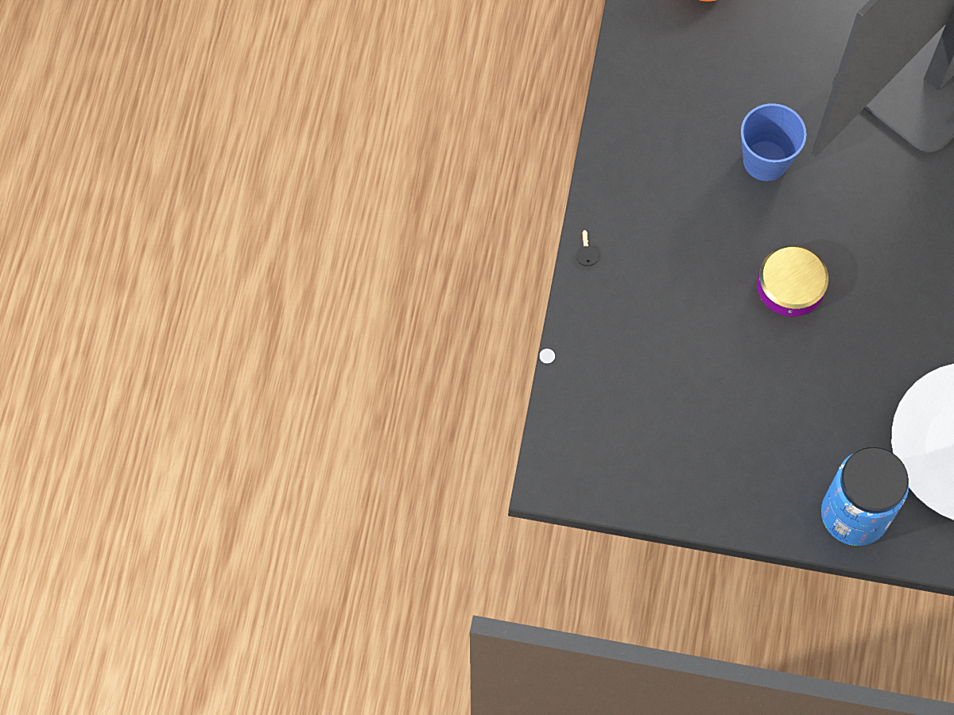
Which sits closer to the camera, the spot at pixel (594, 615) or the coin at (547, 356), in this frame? The coin at (547, 356).
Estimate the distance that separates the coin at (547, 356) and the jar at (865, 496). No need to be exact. 44 cm.
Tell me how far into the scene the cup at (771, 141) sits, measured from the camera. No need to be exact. 274 cm.
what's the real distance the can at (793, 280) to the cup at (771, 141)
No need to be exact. 21 cm.
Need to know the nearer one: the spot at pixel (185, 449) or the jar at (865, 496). The jar at (865, 496).
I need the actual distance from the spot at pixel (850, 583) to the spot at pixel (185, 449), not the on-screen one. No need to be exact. 104 cm.
